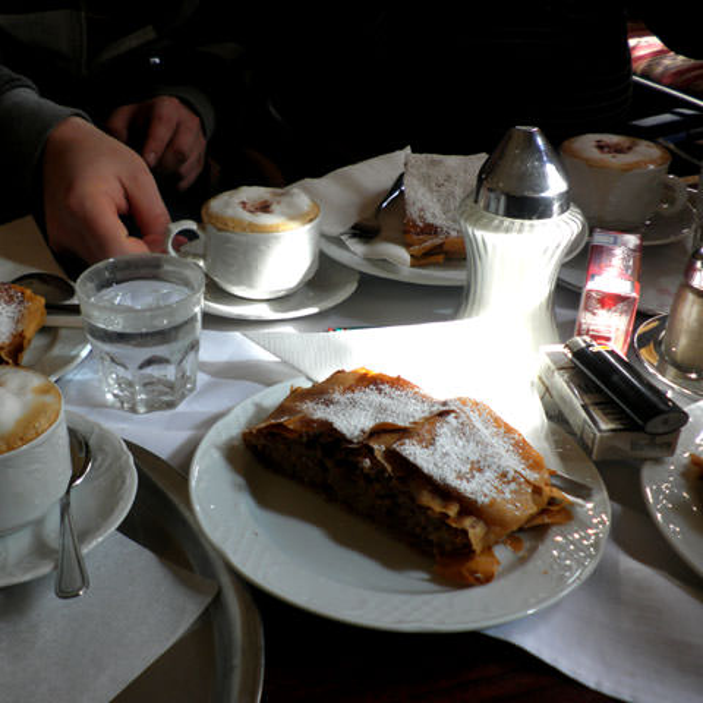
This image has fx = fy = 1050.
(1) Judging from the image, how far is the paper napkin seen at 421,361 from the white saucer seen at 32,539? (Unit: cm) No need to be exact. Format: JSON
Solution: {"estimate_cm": 25}
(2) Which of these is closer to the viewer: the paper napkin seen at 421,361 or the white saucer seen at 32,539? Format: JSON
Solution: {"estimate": "white saucer"}
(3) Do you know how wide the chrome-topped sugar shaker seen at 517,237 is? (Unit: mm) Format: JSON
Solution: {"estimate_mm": 65}
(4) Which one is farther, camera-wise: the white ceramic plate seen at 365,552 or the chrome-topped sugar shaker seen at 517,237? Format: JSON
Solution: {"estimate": "chrome-topped sugar shaker"}
